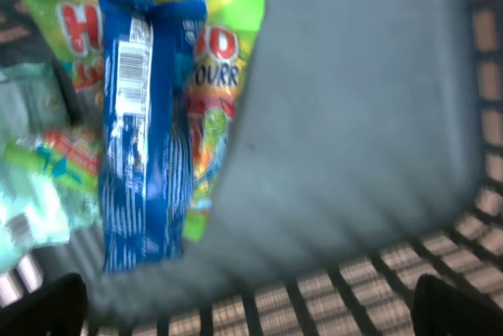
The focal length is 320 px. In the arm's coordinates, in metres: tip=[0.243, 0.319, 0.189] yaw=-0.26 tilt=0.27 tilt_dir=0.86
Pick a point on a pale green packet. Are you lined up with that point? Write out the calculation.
Pale green packet: pixel (9, 106)
Where the gripper would land: (219, 178)
Offset right in the picture ~ -0.129 m
Offset up in the picture ~ 0.054 m
Picture right, in the arm's axes = (cos(yaw), sin(yaw)) = (cos(-0.26), sin(-0.26)) = (0.966, -0.257)
Picture up, in the arm's axes = (-sin(yaw), cos(yaw)) = (0.257, 0.966)
Move = offset right * picture right + offset up * picture up = -0.129 * (0.966, -0.257) + 0.054 * (0.257, 0.966) = (-0.111, 0.085) m
New position = tip + move = (0.243, 0.319) + (-0.111, 0.085) = (0.132, 0.404) m
Distance to move = sqrt((-0.111)**2 + 0.085**2) = 0.140 m
Lined up (within 0.02 m)? 0.140 >= 0.02, so no
